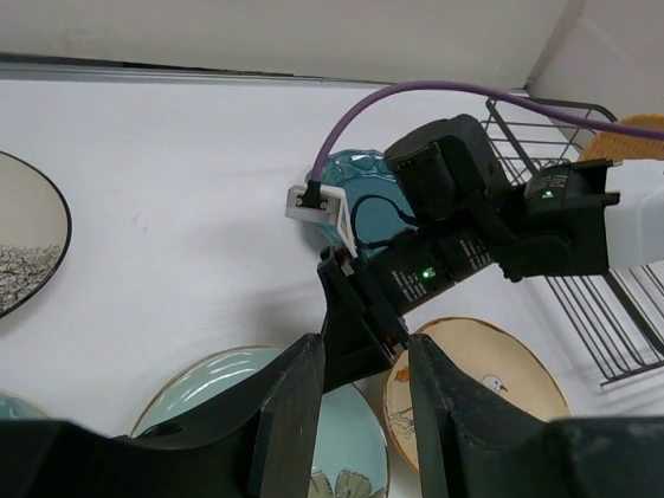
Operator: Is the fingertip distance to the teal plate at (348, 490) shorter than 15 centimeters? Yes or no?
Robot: no
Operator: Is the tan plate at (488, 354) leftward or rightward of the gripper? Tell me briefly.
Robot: Hmm, right.
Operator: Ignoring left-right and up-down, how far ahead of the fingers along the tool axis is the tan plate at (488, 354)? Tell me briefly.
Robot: 17.5 centimeters ahead.
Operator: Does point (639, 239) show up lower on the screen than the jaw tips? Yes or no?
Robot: No.
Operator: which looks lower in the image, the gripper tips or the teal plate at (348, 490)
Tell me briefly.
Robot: In the image, the teal plate at (348, 490) appears lower than the gripper tips.
